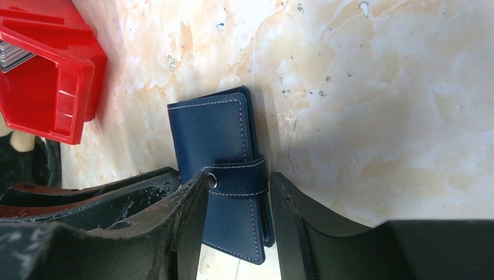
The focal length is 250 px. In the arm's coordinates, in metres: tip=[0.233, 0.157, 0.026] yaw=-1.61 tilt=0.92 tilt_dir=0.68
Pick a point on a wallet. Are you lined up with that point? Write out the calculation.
Wallet: pixel (211, 119)
Where the gripper would land if it went straight down: (240, 176)
Error right in the image: about -0.024 m
Error up in the image: about 0.031 m
Image right, in the arm's axes = (cos(yaw), sin(yaw)) = (cos(-1.61), sin(-1.61)) = (-0.039, -0.999)
Image up, in the arm's axes = (-sin(yaw), cos(yaw)) = (0.999, -0.039)
Move = error right * image right + error up * image up = -0.024 * (-0.039, -0.999) + 0.031 * (0.999, -0.039) = (0.032, 0.023) m
Target = tip + move = (0.233, 0.157) + (0.032, 0.023) = (0.265, 0.180) m
Distance to move = sqrt(0.032^2 + 0.023^2) = 0.039 m
Lined up (within 0.02 m)? 0.039 >= 0.02, so no
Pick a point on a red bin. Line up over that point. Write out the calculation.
Red bin: pixel (50, 88)
Where the gripper would land if it went straight down: (240, 176)
Error right in the image: about -0.291 m
Error up in the image: about 0.046 m
Image right, in the arm's axes = (cos(yaw), sin(yaw)) = (cos(-1.61), sin(-1.61)) = (-0.039, -0.999)
Image up, in the arm's axes = (-sin(yaw), cos(yaw)) = (0.999, -0.039)
Move = error right * image right + error up * image up = -0.291 * (-0.039, -0.999) + 0.046 * (0.999, -0.039) = (0.057, 0.289) m
Target = tip + move = (0.233, 0.157) + (0.057, 0.289) = (0.290, 0.446) m
Distance to move = sqrt(0.057^2 + 0.289^2) = 0.295 m
Already lined up (within 0.02 m)? 0.295 >= 0.02, so no
